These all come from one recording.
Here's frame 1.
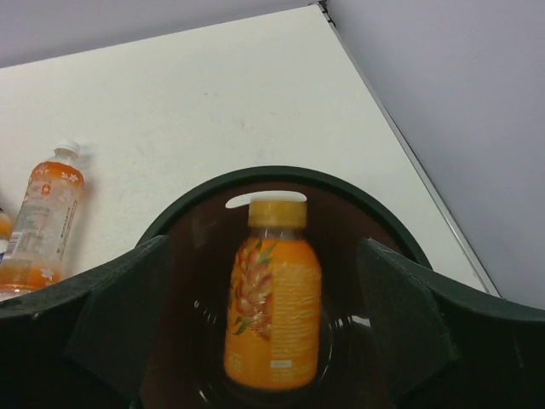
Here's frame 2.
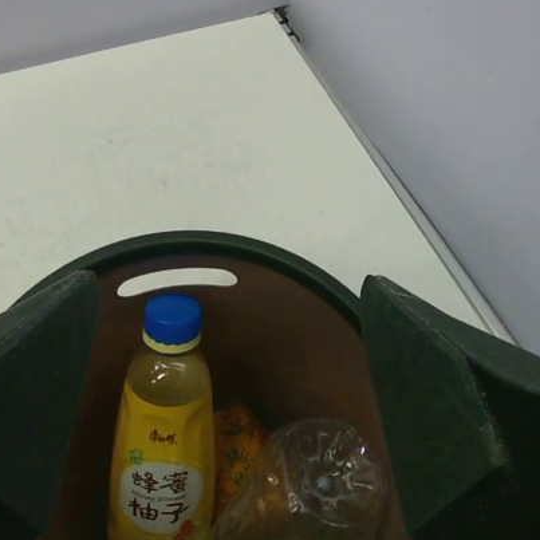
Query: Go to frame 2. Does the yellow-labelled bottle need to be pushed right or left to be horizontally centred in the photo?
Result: right
